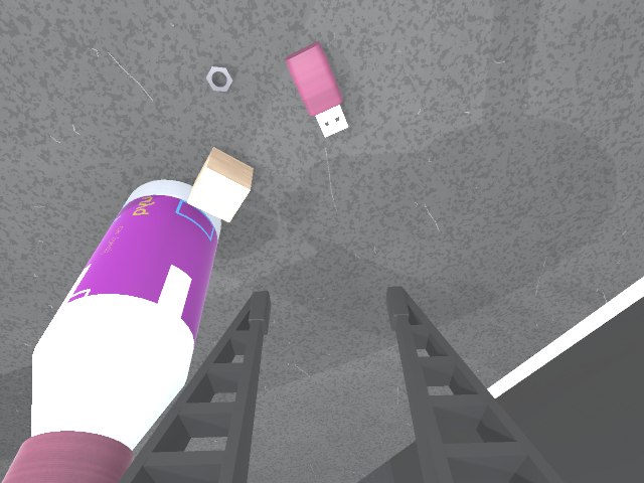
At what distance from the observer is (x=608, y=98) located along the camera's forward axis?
0.596 feet

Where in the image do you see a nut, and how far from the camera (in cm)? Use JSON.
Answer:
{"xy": [214, 83], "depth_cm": 16.0}

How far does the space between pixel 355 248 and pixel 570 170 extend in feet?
0.412

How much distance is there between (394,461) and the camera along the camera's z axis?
2391 mm

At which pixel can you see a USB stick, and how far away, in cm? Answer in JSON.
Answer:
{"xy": [318, 87], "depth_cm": 16.0}

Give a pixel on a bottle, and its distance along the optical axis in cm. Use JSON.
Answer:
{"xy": [120, 340], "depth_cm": 11.7}

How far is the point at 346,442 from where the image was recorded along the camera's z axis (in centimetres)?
39.0

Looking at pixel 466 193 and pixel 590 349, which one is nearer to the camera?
pixel 466 193

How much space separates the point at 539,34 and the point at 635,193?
0.123m

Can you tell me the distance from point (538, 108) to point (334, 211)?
0.113 meters

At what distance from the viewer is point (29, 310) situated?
0.783ft

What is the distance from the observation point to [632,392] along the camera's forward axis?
2068 mm

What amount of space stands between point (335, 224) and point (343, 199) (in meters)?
0.017

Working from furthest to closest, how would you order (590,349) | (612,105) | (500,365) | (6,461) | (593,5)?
(590,349) → (6,461) → (500,365) → (612,105) → (593,5)

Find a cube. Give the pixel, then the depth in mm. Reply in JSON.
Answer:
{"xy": [221, 185], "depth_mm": 170}

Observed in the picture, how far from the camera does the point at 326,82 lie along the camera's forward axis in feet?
0.521

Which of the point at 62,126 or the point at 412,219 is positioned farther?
the point at 412,219

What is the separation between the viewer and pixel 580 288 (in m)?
0.267

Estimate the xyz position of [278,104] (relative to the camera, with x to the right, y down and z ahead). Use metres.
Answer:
(-0.020, -0.063, 0.171)

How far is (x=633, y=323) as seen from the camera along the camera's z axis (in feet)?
5.454

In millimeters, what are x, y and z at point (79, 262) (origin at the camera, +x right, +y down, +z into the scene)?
(-141, 12, 218)
